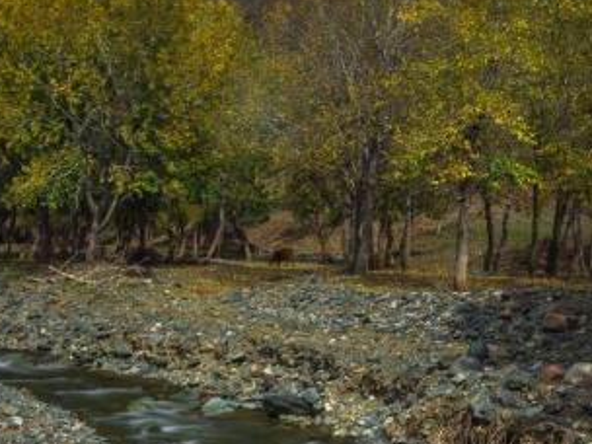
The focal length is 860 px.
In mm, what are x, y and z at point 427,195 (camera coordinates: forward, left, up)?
(63873, -9610, 1918)

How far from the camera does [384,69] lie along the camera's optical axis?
44687 mm

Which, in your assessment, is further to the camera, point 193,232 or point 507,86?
point 193,232

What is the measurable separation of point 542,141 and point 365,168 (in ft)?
29.5

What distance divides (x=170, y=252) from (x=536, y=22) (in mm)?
38831

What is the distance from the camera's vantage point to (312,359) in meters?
27.8

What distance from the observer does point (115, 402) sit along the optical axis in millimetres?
24500

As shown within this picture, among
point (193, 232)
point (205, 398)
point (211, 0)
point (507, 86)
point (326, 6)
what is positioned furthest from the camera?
point (193, 232)

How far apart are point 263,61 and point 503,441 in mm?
42866

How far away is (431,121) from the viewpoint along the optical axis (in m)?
37.4

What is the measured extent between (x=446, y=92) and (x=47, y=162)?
23328 millimetres

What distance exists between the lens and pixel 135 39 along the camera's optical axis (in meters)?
48.5

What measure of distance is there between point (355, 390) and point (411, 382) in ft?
5.75

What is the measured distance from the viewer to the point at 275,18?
55.1 meters

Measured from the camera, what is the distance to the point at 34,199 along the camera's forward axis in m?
51.4

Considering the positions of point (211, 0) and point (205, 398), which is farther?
point (211, 0)

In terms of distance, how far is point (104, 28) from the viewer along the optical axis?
1899 inches

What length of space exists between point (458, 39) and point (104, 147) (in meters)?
22.0

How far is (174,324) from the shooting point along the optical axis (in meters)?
33.8

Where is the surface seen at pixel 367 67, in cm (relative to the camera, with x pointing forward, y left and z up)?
(4546, -367, 809)

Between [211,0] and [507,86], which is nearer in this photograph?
[507,86]

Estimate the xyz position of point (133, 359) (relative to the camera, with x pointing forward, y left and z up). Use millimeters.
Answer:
(30579, 5880, -4951)

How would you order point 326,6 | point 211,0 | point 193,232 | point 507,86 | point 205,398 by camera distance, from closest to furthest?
1. point 205,398
2. point 507,86
3. point 326,6
4. point 211,0
5. point 193,232
